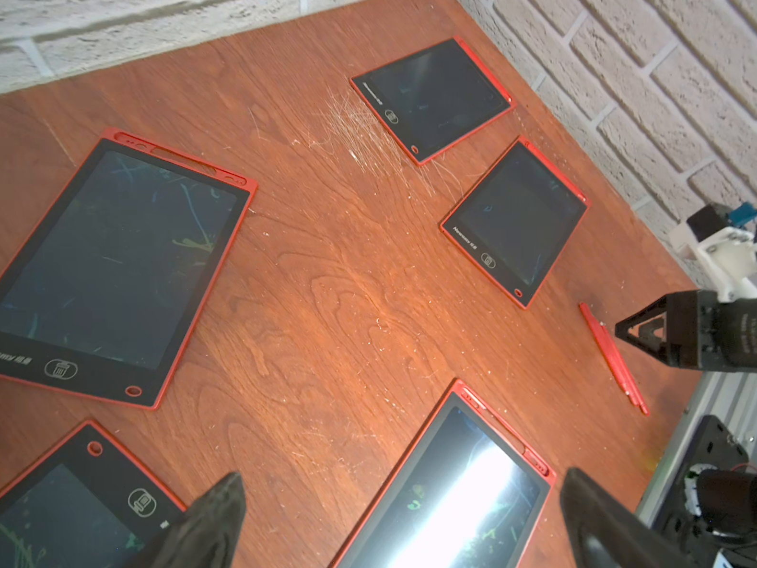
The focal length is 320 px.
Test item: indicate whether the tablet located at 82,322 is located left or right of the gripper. Looks like left.
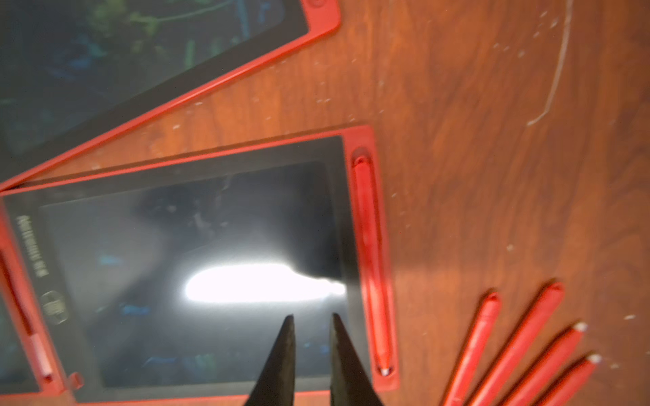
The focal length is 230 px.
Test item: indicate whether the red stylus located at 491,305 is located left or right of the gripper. Looks like right.
